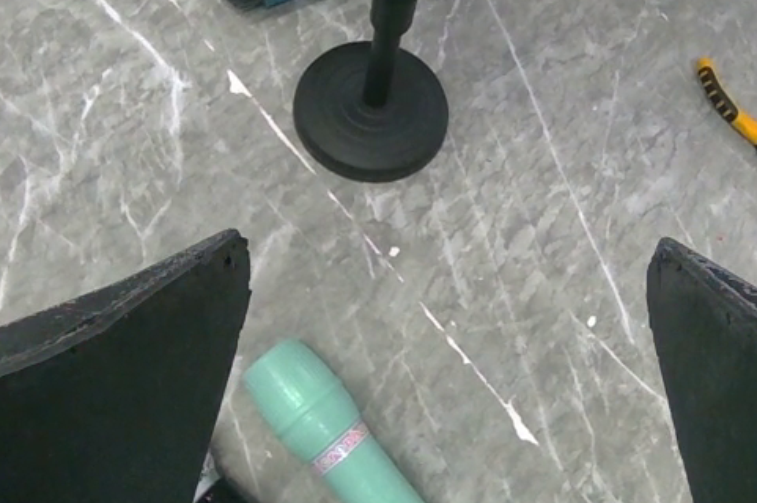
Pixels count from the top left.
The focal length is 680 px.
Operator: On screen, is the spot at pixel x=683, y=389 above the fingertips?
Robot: no
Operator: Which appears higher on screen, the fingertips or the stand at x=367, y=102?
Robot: the stand at x=367, y=102
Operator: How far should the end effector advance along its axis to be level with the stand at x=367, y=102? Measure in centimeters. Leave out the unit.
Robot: 25.1
